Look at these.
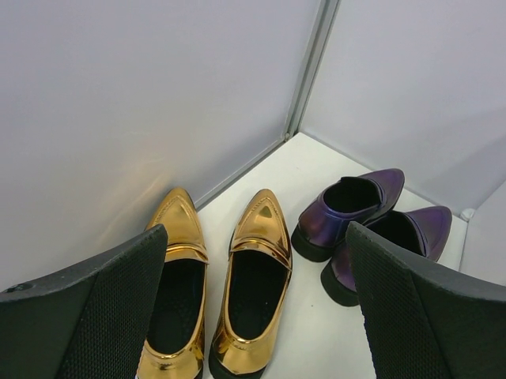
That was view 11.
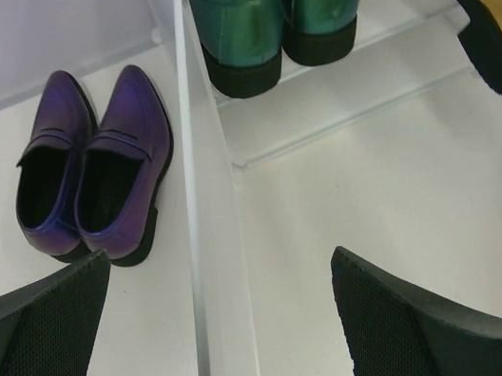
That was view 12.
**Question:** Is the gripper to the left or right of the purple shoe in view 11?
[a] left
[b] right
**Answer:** [a]

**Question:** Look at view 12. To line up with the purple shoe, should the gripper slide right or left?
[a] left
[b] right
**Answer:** [a]

